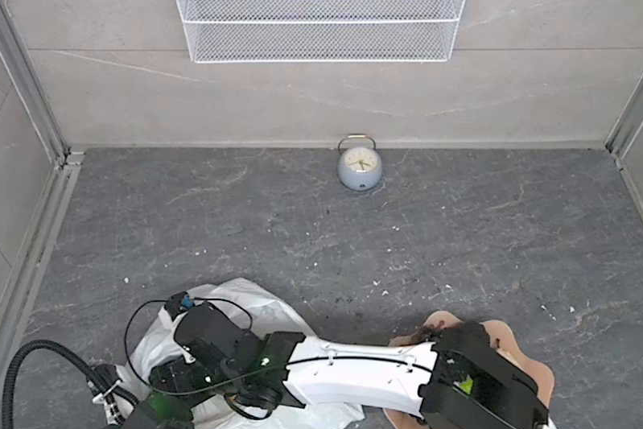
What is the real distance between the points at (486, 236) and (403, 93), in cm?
32.2
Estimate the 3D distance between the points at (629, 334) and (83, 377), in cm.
83.9
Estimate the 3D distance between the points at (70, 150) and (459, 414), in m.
1.025
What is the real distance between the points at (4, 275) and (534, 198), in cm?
101.8
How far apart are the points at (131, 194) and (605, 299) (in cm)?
89.1
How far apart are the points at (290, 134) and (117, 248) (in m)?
0.419
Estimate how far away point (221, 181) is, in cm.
117.1
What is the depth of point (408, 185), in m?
1.169
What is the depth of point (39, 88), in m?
1.143
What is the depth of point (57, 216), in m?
1.147
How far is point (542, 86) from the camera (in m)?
1.153
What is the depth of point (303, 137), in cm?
124.4
